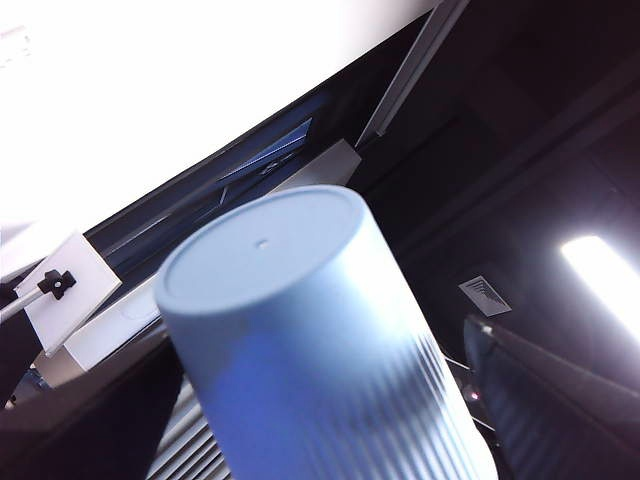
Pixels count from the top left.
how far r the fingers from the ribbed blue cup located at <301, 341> The fingertips are 41 mm from the ribbed blue cup located at <301, 341>.
